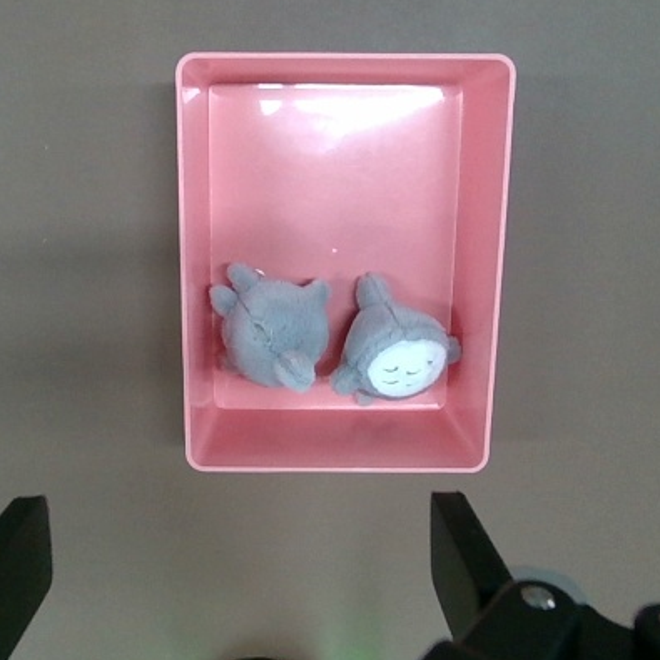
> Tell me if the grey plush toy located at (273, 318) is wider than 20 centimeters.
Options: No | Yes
No
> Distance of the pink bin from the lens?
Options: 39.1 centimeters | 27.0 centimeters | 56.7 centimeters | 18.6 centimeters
56.7 centimeters
